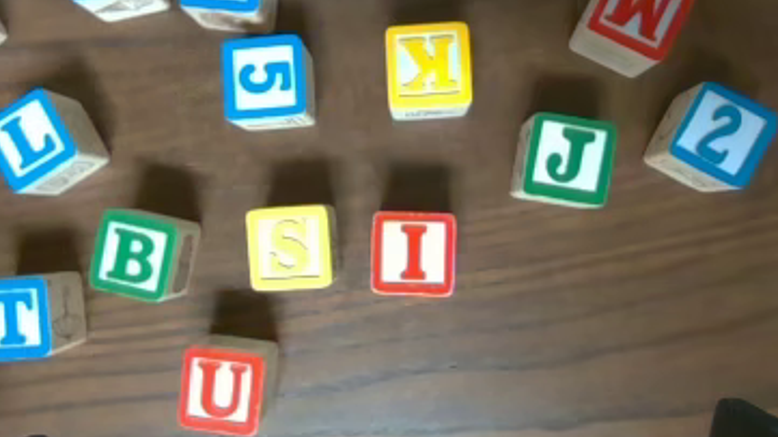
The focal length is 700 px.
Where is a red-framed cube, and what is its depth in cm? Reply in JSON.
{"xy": [410, 235], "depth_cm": 25.3}
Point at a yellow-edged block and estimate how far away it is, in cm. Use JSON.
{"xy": [425, 46], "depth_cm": 25.3}
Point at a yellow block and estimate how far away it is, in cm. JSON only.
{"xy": [292, 231], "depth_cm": 25.7}
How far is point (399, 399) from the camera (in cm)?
28.4
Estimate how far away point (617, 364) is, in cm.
27.8
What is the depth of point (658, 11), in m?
0.246
